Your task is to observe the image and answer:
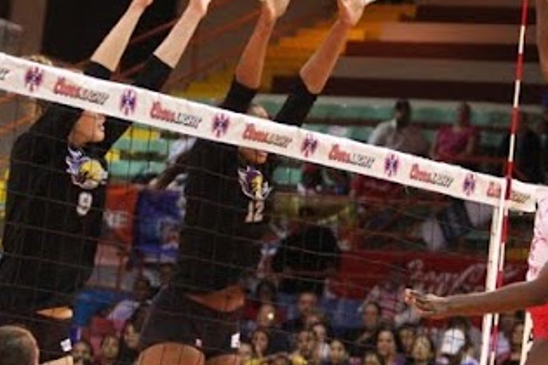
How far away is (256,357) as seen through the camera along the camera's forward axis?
1503 centimetres

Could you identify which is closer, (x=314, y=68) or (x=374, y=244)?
(x=314, y=68)

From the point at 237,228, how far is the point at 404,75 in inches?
672

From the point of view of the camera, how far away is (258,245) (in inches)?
356

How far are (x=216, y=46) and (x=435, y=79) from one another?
13.0 ft

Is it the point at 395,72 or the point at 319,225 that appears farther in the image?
the point at 395,72

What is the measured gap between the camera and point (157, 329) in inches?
343

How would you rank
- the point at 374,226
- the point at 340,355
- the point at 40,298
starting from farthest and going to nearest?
the point at 374,226
the point at 340,355
the point at 40,298

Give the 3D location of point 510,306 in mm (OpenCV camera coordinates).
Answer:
(926, 486, 7283)

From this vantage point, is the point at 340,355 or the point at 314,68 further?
the point at 340,355

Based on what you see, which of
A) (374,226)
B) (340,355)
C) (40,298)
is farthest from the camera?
(374,226)

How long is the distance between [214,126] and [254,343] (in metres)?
6.76

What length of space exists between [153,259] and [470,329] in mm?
3452

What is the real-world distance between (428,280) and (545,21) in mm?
10252

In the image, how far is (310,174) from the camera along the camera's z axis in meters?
20.1

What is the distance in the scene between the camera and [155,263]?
1662 centimetres

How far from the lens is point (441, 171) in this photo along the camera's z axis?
9391mm

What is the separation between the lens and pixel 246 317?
56.8 ft

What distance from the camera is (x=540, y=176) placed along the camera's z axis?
19821 millimetres

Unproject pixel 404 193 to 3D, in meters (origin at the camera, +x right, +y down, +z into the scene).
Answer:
(1.42, 0.12, 20.29)

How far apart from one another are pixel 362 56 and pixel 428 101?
2015mm

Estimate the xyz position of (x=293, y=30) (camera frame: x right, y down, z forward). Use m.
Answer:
(0.28, -2.26, 27.79)

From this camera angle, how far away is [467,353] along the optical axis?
1620cm
